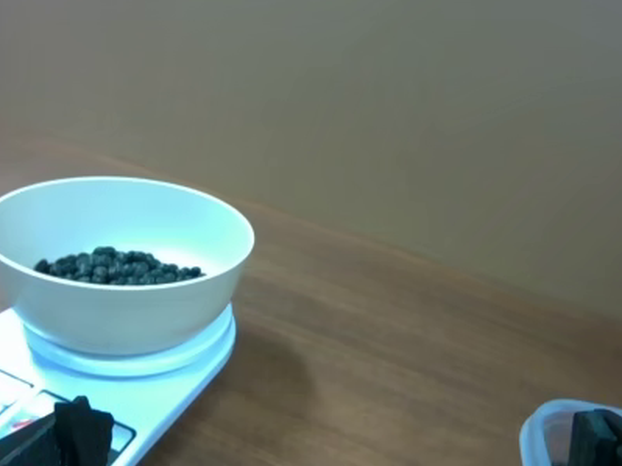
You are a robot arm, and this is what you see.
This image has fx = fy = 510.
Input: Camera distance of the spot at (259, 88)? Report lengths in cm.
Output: 63.2 centimeters.
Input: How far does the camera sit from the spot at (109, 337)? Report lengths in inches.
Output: 11.4 inches.
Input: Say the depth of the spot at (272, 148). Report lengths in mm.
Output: 653 millimeters.
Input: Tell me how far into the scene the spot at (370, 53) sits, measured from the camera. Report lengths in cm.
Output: 56.9 centimeters.
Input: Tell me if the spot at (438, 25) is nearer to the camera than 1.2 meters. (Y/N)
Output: Y.
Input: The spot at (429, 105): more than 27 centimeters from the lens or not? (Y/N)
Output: Y.
